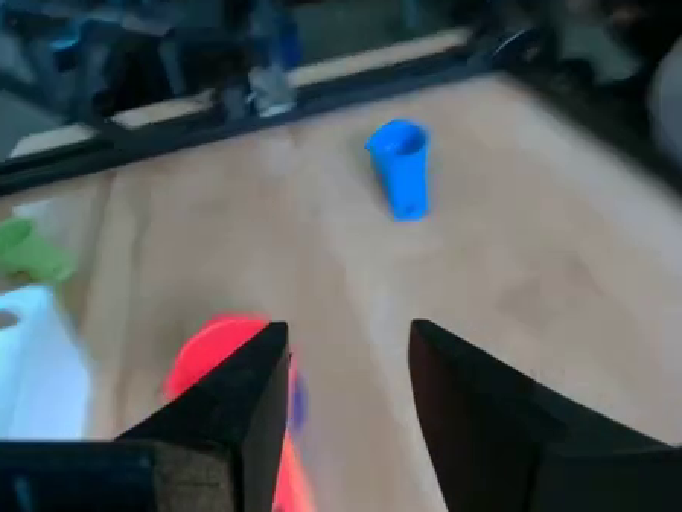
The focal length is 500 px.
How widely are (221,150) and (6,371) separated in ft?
1.218

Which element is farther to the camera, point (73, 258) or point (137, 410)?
point (73, 258)

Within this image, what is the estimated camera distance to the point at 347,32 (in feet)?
10.534

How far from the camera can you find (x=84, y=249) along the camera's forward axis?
512mm

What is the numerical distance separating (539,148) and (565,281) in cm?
19.9

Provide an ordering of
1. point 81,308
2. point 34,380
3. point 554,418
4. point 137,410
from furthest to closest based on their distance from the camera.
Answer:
point 81,308
point 137,410
point 34,380
point 554,418

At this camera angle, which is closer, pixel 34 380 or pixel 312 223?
pixel 34 380

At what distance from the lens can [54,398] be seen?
1.004ft

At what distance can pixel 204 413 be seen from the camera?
0.207 feet

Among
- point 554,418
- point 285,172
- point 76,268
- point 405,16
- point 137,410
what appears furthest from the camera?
point 405,16

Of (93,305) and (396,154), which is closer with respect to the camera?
(93,305)

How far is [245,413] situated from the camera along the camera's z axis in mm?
64

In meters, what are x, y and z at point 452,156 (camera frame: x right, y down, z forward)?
(0.121, -0.110, 0.555)

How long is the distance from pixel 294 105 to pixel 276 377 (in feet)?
2.057

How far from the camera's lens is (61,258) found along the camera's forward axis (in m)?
0.463

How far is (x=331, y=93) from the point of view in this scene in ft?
2.225

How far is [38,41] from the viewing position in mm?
362

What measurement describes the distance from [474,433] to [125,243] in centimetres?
50.3

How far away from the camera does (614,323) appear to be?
364 mm

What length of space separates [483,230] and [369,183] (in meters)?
0.138

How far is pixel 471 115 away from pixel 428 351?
1.893 ft

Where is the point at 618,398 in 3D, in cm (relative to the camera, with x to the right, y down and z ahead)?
(17.2, 8.9, 32.1)

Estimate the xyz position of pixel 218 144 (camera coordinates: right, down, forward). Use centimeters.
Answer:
(-16.7, -15.2, 65.7)
